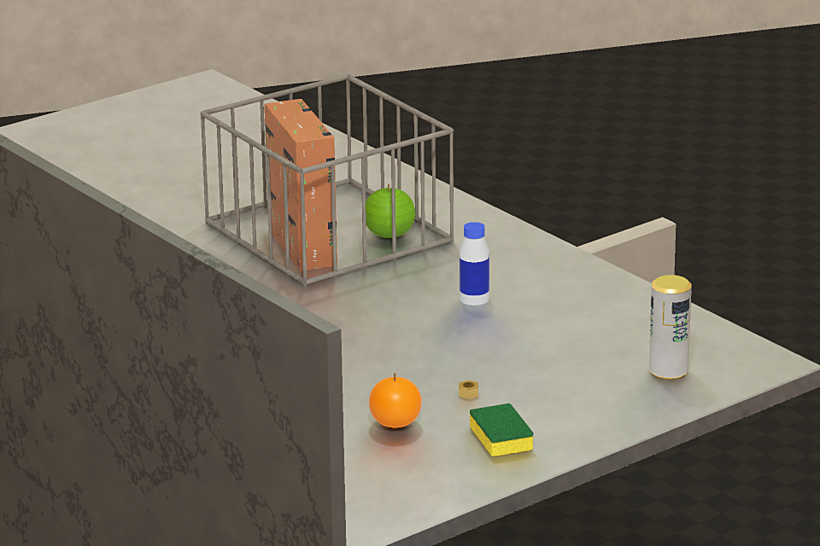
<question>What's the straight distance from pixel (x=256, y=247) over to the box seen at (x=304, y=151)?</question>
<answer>Roughly 0.20 m in a straight line.</answer>
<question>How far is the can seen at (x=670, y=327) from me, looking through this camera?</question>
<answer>Somewhere near 3.69 m.</answer>
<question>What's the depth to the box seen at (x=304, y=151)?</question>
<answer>3.97 m, roughly.</answer>
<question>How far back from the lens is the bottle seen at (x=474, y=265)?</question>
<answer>Estimated at 3.92 m.</answer>
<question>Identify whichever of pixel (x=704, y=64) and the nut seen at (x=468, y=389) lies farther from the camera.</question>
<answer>Looks like pixel (x=704, y=64).</answer>
